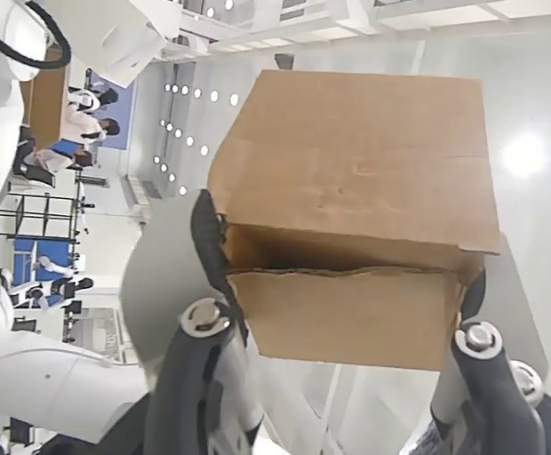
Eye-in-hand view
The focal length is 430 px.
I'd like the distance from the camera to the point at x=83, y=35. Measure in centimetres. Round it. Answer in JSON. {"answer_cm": 114}
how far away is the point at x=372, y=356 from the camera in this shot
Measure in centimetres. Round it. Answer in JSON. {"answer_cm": 14}
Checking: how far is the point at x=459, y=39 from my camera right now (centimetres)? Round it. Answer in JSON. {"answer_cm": 650}
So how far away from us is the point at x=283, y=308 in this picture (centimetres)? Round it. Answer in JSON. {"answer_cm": 13}
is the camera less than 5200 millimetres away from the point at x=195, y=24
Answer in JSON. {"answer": false}
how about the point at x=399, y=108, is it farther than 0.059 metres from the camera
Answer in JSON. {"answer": true}
